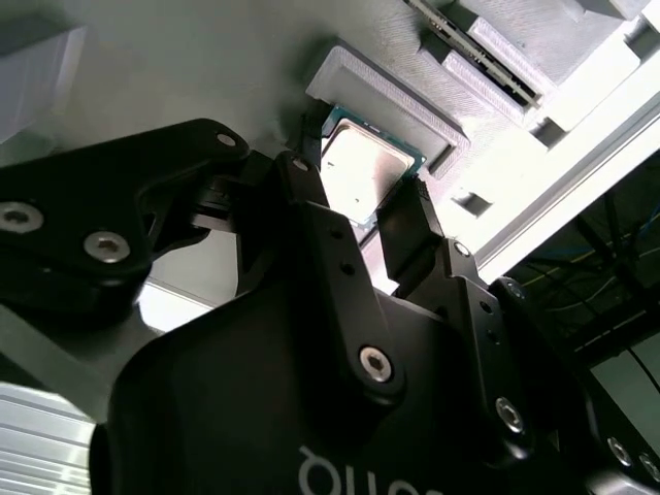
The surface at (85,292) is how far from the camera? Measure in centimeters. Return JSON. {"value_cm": 6.2}
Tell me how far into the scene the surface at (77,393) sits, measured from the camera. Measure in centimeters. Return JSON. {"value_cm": 6.3}
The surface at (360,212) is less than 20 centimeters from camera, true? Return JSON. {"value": true}
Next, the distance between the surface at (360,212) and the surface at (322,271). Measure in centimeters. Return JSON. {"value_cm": 8.2}
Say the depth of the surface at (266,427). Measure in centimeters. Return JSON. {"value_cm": 6.1}
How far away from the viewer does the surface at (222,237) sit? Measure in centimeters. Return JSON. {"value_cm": 17.9}
